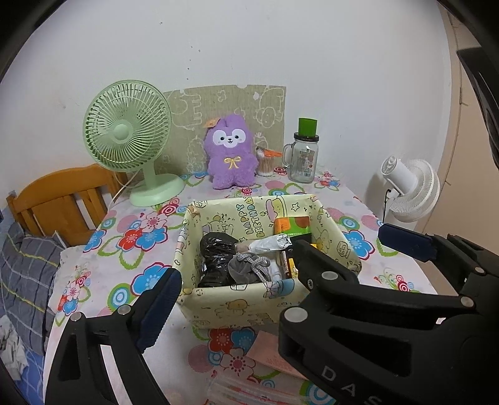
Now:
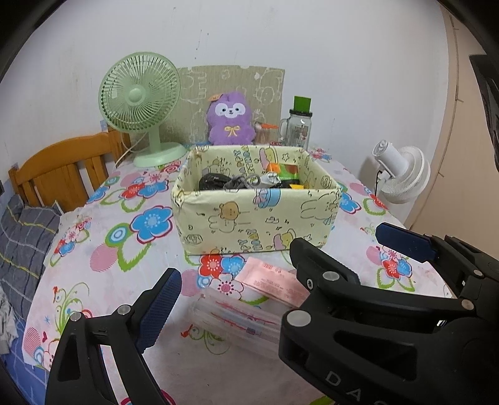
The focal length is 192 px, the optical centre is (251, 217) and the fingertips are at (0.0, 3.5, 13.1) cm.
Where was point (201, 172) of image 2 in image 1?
[201, 231]
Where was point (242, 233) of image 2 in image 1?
[252, 316]
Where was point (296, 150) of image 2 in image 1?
[307, 198]
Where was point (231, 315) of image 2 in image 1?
[245, 397]
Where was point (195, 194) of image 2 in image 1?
[197, 294]
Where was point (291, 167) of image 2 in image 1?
[302, 219]
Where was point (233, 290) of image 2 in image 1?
[245, 366]
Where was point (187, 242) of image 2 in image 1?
[194, 323]
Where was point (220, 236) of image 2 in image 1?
[228, 319]
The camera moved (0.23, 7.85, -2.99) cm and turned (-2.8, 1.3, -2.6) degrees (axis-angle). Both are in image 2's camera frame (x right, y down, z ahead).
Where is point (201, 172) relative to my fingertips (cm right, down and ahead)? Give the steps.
In image 1: (201, 231)
Lens distortion: small
Corrected for the turn = (201, 231) rotated by (2.8, -1.3, 2.6) degrees = (196, 219)
Parallax in y = 219 − 172 = 47 px
Pixels from centre = 219 − 217 = 2 px
Depth = (focal length × move down − pixels from centre × move ahead) / parallax = (192 × 7.85 − 2 × (-2.99)) / 47 = (1507.2 − (-5.98)) / 47 = 1513.18 / 47 = 32.2 cm
Right of the camera ≈ -8.7 cm
Down from the camera ≈ -7.9 cm
From the fingertips = (right, down, depth) − fingertips = (-8.7, -7.9, 32.2) − (0.0, 3.5, 13.1) = (-8.7, -11.4, 19.1) cm
Between the fingers? no
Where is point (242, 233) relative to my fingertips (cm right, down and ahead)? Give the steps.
In image 1: (252, 316)
Lens distortion: too large to triangulate
Depth by eye ≈ 22.2 cm
Right of the camera = (x − centre x) × depth / focal length = (242 − 251) × 22.2 / 192 = -1.0 cm
Down from the camera = (y − centre y) × depth / focal length = (233 − 217) × 22.2 / 192 = 1.8 cm
From the fingertips = (right, down, depth) − fingertips = (-1.0, 1.8, 22.2) − (0.0, 3.5, 13.1) = (-1.0, -1.7, 9.1) cm
Between the fingers? no
